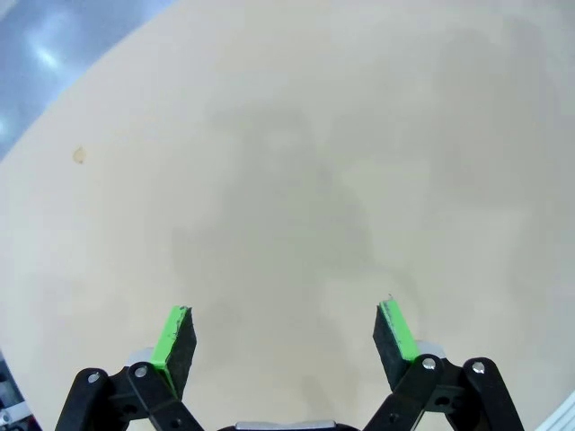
Q: Would you say the spot at (x=416, y=128) lies more than 20 inches from where the camera is?
Options: No | Yes
A: No
Q: Would you say the spot at (x=496, y=289) lies more than 17 inches from where the camera is?
Options: Yes | No
A: No
Q: Would you say the spot at (x=143, y=220) lies more than 5 inches from where the camera is?
Options: Yes | No
A: Yes
Q: Would you say the spot at (x=67, y=253) lies more than 5 inches from where the camera is?
Options: No | Yes
A: Yes
Q: Would you say the spot at (x=287, y=58) lies more than 6 inches from where the camera is?
Options: No | Yes
A: Yes
